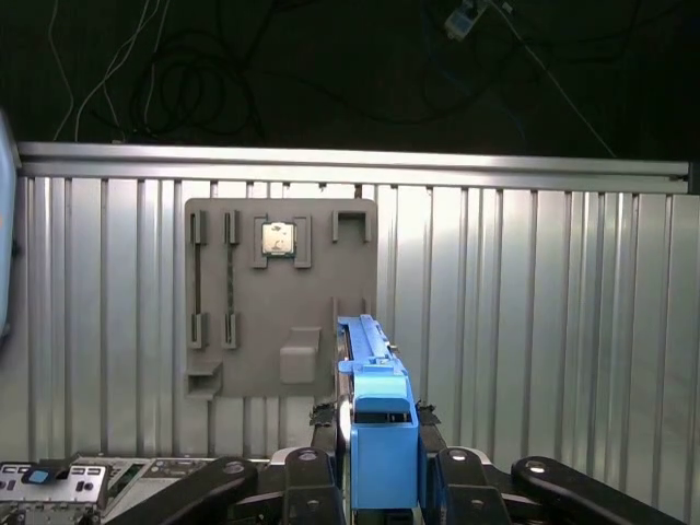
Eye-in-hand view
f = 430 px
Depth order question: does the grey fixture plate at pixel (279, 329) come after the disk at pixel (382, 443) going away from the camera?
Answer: Yes.
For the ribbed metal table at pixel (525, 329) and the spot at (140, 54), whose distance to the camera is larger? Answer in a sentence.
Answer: Between the spot at (140, 54) and the ribbed metal table at pixel (525, 329), the one that lies farther from the camera is the spot at (140, 54).
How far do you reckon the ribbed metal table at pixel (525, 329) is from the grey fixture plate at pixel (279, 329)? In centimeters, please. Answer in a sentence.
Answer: The actual distance between the ribbed metal table at pixel (525, 329) and the grey fixture plate at pixel (279, 329) is close to 27.8 centimeters.
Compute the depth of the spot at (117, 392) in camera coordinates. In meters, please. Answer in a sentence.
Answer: Relative to the camera, the spot at (117, 392) sits at a depth of 0.478 meters.
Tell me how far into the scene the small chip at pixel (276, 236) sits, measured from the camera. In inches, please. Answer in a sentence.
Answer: The camera is separated from the small chip at pixel (276, 236) by 18.1 inches.
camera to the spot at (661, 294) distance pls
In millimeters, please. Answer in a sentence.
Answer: Relative to the camera, the spot at (661, 294) sits at a depth of 496 millimeters.
